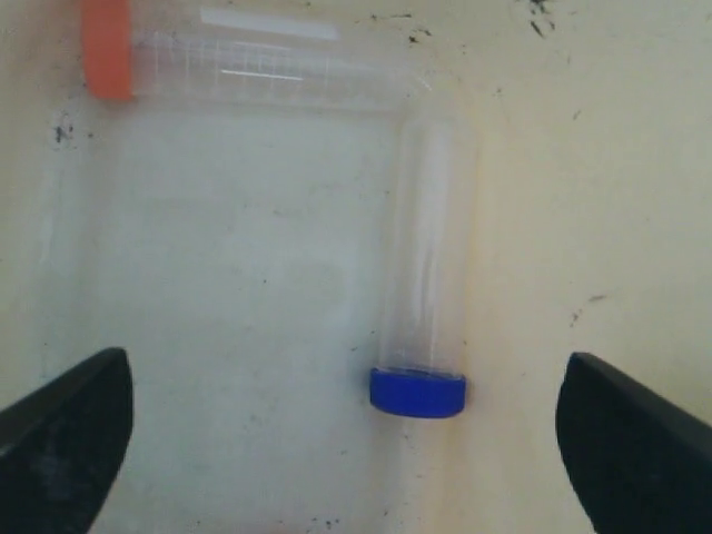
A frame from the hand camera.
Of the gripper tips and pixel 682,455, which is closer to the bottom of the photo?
Pixel 682,455 is closer to the bottom edge than the gripper tips.
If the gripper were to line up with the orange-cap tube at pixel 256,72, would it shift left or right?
Looks like left.
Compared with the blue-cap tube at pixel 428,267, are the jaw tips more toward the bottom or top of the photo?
The jaw tips are closer to the bottom edge than the blue-cap tube at pixel 428,267.
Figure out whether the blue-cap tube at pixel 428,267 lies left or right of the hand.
I'm going with right.
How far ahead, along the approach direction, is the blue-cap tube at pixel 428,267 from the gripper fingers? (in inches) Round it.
Close to 4 in.
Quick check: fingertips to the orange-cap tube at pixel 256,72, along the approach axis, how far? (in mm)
About 99 mm.
